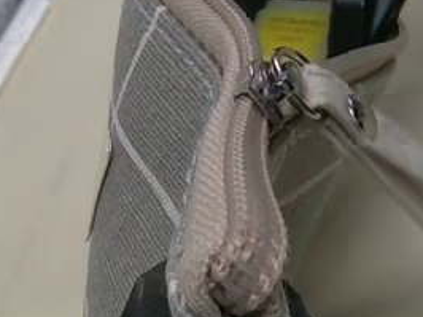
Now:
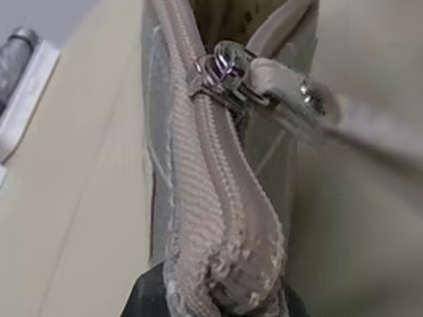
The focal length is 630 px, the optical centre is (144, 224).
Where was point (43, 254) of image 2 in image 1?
[25, 201]
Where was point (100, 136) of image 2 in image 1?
[93, 93]
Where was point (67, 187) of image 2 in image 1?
[54, 139]
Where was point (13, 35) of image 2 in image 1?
out of view
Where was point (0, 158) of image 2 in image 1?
out of view
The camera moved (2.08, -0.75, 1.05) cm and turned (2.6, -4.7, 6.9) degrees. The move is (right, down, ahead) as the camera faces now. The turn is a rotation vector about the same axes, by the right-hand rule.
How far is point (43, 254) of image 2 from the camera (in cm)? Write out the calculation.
Same point in image 1: (25, 201)
Lens distortion: small
Corrected for the turn = (25, 201) rotated by (-2.6, 4.7, -6.9) degrees = (78, 241)
Shift in x = 78 - 43 = 35 px
Pixels from centre = 78 - 144 = -66 px
Depth = (focal length * move right - pixels from centre * move ahead) / shift = (630 * 2.08 - (-66) * 1.05) / 35 = (1310.4 - (-69.3)) / 35 = 1379.7 / 35 = 39.4 cm
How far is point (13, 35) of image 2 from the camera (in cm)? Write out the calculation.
Same point in image 1: out of view, so can't triangulate
Depth ~ 77.8 cm
